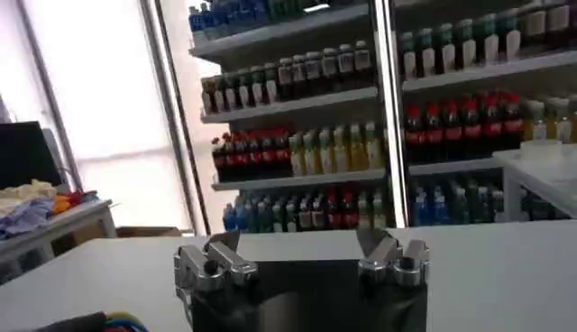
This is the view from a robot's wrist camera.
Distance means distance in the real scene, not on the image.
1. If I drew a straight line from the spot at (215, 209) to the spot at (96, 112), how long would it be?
~136.6 centimetres
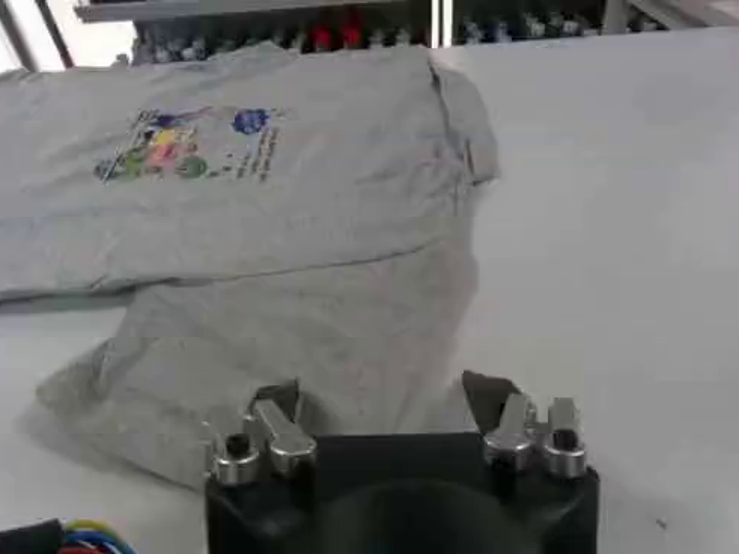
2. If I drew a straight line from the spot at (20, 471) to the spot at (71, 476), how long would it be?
~2.5 centimetres
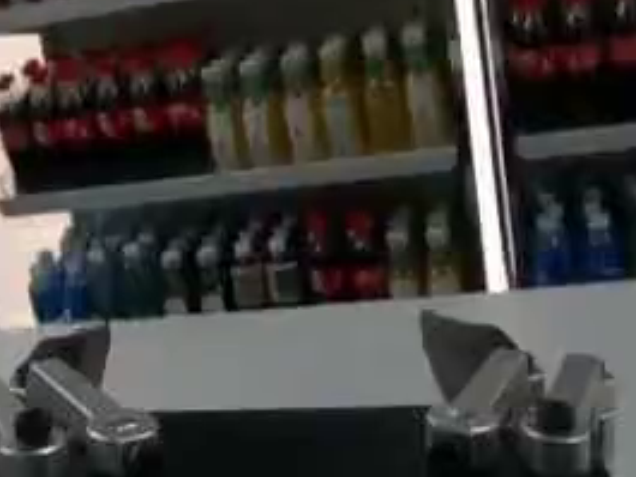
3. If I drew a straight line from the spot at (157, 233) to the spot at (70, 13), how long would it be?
~47.4 centimetres
